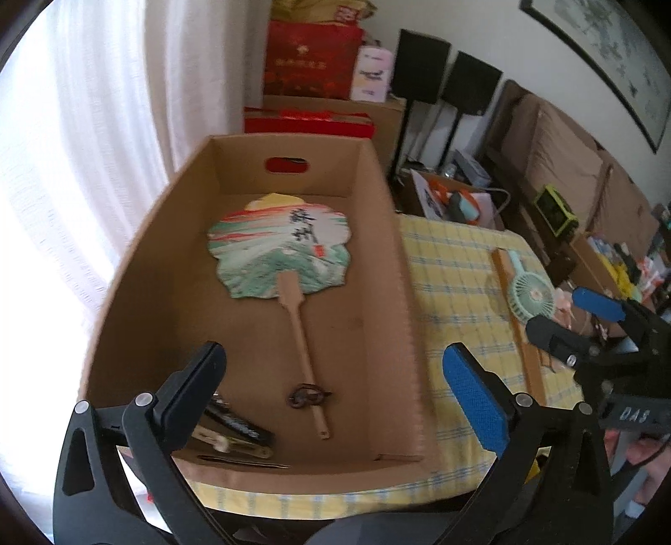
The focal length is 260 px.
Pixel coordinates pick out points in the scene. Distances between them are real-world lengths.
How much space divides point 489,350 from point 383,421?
18.6 centimetres

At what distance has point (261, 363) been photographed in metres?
0.240

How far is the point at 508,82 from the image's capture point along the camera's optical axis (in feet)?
2.297

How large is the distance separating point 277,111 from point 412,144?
73.1 cm

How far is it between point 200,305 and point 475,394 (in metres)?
0.280

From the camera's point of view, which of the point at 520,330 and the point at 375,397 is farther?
the point at 520,330

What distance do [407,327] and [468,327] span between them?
7.39 inches

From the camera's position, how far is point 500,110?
2.594 ft

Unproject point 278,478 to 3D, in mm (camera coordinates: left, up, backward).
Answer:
(29, -107, -100)

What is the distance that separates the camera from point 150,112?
245 millimetres

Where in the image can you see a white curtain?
(83, 146)

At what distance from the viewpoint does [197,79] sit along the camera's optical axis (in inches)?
8.96

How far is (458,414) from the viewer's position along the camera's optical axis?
0.742 ft

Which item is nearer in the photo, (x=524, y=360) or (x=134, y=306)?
(x=134, y=306)

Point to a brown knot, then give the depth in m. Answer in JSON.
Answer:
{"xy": [308, 396], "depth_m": 0.221}

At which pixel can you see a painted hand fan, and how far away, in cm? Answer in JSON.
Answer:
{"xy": [277, 247], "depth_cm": 32.6}

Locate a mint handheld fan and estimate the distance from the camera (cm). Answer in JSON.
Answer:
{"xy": [531, 295], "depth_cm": 29.2}

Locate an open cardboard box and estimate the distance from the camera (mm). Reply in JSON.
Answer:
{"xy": [378, 201], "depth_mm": 259}

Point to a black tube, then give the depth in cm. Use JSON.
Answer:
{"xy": [239, 424], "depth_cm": 19.0}

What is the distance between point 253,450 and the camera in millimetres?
184

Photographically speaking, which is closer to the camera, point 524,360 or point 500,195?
point 524,360

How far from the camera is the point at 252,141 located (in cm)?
32.6

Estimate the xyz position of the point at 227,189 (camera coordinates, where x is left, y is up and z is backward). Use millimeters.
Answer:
(178, 137, -388)
